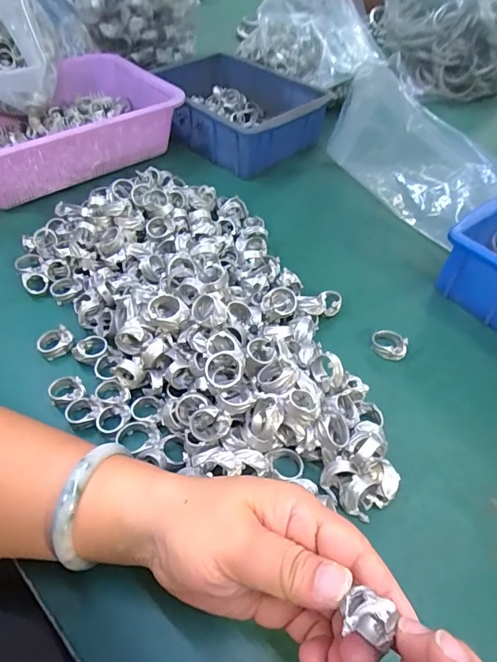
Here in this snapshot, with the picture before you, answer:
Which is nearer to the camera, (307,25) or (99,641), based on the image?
(99,641)

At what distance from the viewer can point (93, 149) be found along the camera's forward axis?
1.733 ft

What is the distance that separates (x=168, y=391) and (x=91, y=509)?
0.132 meters

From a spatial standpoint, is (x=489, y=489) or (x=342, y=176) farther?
(x=342, y=176)

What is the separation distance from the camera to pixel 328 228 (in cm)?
51.7

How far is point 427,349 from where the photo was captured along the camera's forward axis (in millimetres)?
393

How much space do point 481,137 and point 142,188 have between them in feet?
1.878

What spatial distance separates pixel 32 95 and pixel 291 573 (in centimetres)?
57.7

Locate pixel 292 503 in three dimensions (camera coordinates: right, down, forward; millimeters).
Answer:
(21, 81, 199)

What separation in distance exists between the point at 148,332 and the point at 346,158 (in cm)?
39.7

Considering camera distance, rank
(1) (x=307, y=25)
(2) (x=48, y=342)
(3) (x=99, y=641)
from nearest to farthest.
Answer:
(3) (x=99, y=641), (2) (x=48, y=342), (1) (x=307, y=25)

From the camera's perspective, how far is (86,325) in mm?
390

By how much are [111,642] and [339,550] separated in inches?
6.30

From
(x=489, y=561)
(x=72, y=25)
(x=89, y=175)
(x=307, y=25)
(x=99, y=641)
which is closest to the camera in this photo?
(x=99, y=641)

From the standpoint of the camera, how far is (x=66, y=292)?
0.413m

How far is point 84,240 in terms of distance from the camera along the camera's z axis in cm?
42.6

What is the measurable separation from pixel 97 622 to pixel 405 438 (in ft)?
0.793

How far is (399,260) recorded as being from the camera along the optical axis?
0.482 m

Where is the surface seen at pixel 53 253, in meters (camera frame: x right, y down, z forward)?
(-0.200, -0.079, 0.432)

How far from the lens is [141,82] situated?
604 mm

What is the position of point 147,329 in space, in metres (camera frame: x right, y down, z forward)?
(-0.082, -0.001, 0.343)

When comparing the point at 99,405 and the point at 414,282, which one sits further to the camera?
the point at 414,282

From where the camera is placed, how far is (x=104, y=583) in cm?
26.7
